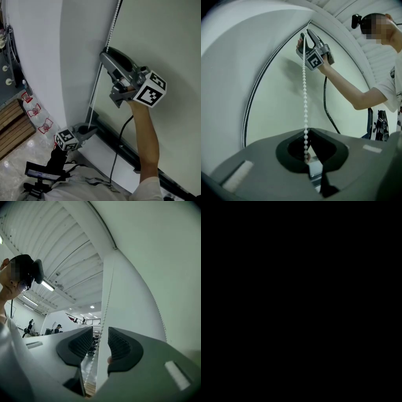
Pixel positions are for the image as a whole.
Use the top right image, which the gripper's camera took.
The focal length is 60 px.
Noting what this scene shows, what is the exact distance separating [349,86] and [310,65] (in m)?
0.181

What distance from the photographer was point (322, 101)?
0.298 m

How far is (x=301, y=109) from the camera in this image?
252 mm

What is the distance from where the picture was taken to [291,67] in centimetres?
26.6

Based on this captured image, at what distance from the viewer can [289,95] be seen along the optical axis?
245mm

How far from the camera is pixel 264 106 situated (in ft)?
0.667

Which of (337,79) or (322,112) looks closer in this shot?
(337,79)

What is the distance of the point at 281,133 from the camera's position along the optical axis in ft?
0.684

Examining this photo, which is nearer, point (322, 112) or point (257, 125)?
point (257, 125)

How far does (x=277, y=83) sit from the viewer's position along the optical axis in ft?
0.767

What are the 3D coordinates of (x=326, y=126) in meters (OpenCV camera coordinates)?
(0.132, 0.141, 0.282)

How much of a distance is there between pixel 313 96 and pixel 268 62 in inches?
10.47

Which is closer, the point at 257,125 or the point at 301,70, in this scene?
the point at 257,125

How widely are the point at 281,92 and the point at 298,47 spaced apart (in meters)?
0.198

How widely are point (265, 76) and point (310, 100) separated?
8.67 inches

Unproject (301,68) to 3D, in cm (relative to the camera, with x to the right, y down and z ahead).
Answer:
(-0.4, -16.6, 28.6)

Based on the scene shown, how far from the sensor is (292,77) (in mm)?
260

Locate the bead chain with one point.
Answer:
(304, 90)
